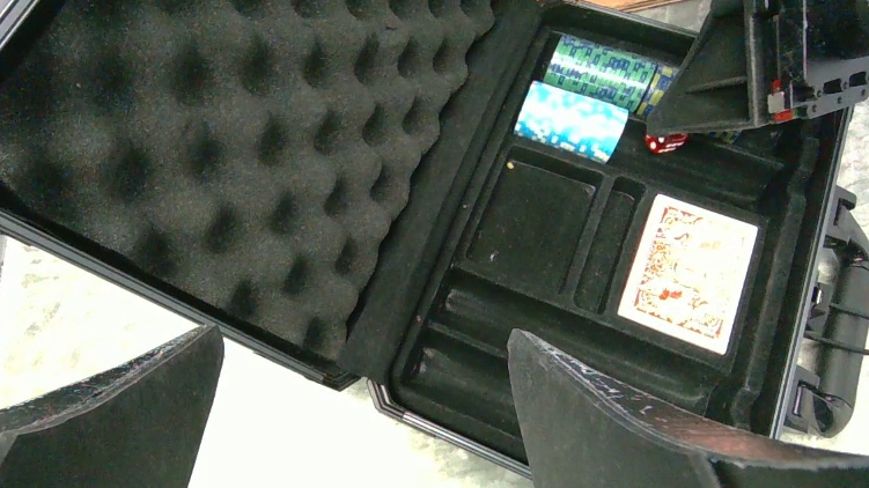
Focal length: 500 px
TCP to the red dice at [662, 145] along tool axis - 0.204 metres
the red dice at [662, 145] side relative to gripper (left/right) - right
